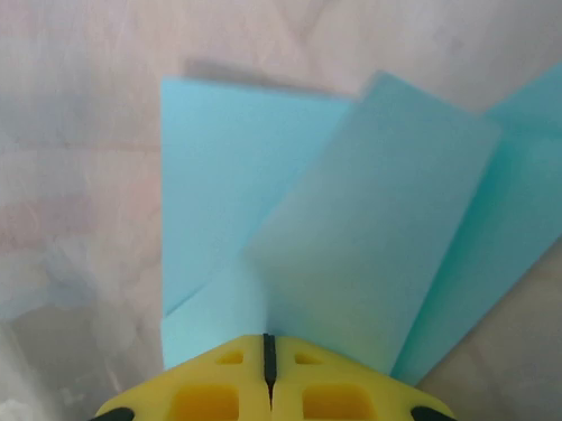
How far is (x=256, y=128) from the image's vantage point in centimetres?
8.5

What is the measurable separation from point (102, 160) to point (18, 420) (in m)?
0.177

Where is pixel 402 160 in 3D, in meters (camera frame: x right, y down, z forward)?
(0.019, -0.008, 0.069)

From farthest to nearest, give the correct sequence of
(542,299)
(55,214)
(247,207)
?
(55,214)
(247,207)
(542,299)

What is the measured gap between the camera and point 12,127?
158 millimetres

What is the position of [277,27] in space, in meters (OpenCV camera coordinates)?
(-0.001, -0.033, 0.079)

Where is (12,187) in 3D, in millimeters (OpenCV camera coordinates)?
(-106, -9, 169)

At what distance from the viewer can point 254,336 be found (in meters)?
0.090

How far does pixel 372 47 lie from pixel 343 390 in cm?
5.5

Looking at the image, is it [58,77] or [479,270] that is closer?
[479,270]

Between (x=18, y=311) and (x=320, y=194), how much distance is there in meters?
0.175

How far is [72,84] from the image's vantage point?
0.126 m

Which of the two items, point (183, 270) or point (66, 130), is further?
point (66, 130)

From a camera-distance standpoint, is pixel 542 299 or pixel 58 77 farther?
pixel 58 77

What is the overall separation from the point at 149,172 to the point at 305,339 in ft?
0.189

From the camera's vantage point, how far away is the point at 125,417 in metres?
0.062

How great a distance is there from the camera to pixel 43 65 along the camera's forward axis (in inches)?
5.32

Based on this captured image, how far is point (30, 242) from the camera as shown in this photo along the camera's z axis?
0.168 meters

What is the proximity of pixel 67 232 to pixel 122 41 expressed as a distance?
7.1cm

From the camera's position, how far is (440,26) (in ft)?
0.204

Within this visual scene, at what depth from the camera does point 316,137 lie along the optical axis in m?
0.077

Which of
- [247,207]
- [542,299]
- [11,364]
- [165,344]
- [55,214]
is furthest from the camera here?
[11,364]

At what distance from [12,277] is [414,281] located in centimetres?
18.2
